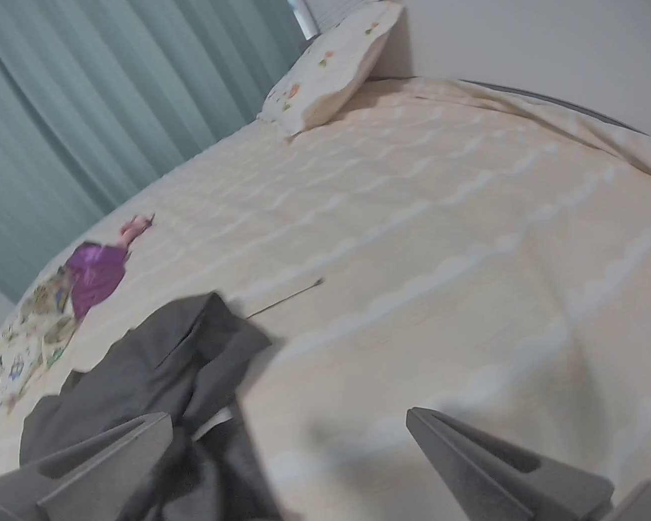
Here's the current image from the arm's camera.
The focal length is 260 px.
Q: Can you tell how far pixel (353,58) is from the camera?
A. 5.06 meters B. 0.49 meters C. 1.06 meters D. 2.32 meters
A: B.
Q: What's the z-distance of pixel (138,132) from the camera?
A. 2.05 meters B. 1.18 meters
A: B.
Q: If I'm looking through this camera, how far away is pixel (312,100)?
A. 0.24 meters B. 0.36 meters C. 0.77 meters D. 0.52 meters
A: D.
Q: Please tell me the depth of pixel (77,129) as seen from the camera.
A. 1.01 meters B. 0.53 meters
A: A.
Q: From the camera's viewpoint, is pixel (282,274) closer in than pixel (237,413)?
A. Yes B. No
A: B.
Q: Compute the norm of the vector from pixel (312,100) to pixel (138,132).
A. 1.29 meters B. 4.13 meters C. 2.30 meters D. 7.38 meters
A: A.
